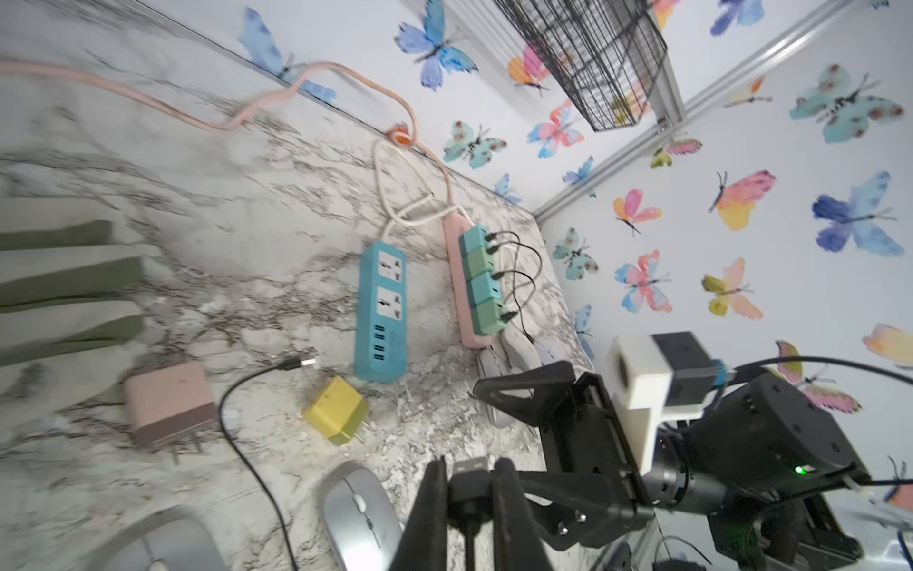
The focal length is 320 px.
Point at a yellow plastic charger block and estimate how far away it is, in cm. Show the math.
Position in the image: (337, 411)
Opposite edges: (319, 394), (356, 428)
Apparent size = sqrt((356 - 319)^2 + (428 - 394)^2) = 50 px
Physical size ≈ 4.6 cm
Distance from the camera = focal length * physical size / apparent size = 320 * 4.6 / 50 = 29.4 cm
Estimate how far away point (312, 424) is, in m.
0.29
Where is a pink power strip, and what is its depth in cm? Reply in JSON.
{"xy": [458, 224], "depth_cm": 56.5}
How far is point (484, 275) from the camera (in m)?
0.48
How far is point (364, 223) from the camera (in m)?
0.44
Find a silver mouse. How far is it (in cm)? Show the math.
Position in the image: (356, 508)
Opposite edges: (328, 534), (394, 510)
Apparent size = sqrt((394 - 328)^2 + (534 - 510)^2) = 70 px
Physical size ≈ 6.1 cm
Distance from the camera = focal length * physical size / apparent size = 320 * 6.1 / 70 = 27.9 cm
